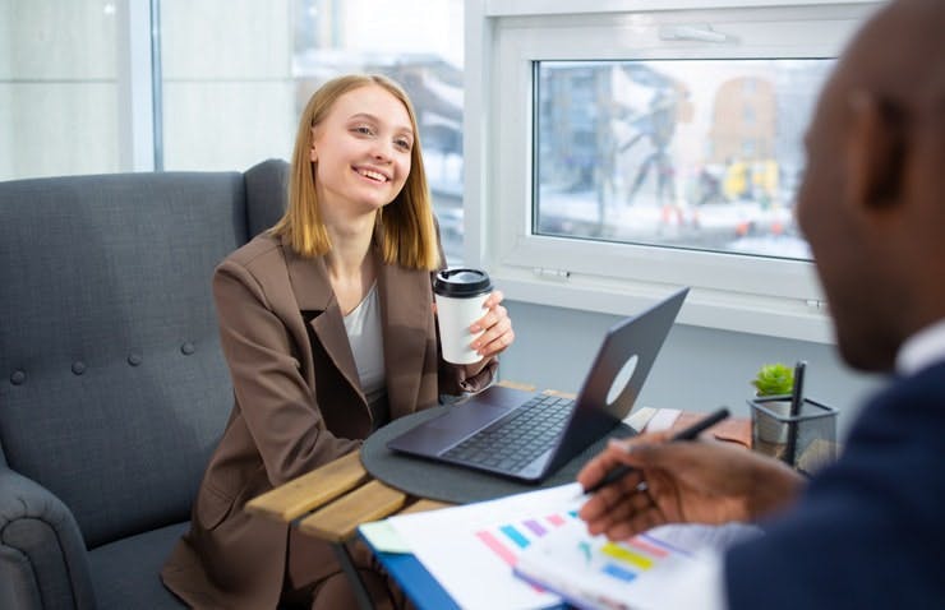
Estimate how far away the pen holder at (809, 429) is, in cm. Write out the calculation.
Edge pixels: (751, 434), (837, 434)
Real size across the line of sight ~ 11.0 cm
Size in pixels = 837 - 751 = 86 px
Focal length ~ 1090 px
Distance = focal length * real size / size in pixels = 1090 * 11.0 / 86 = 139.4 cm
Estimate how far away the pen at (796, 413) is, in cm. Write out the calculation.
Edge pixels: (801, 361), (788, 463)
Real size across the line of sight ~ 13.1 cm
Size in pixels = sqrt((801 - 788)**2 + (463 - 361)**2) = 103 px
Distance = focal length * real size / size in pixels = 1090 * 13.1 / 103 = 138.6 cm
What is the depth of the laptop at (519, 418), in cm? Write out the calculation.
Edge pixels: (388, 446), (689, 293)
Real size across the line of sight ~ 43.0 cm
Size in pixels = sqrt((689 - 388)**2 + (446 - 293)**2) = 338 px
Distance = focal length * real size / size in pixels = 1090 * 43.0 / 338 = 138.7 cm
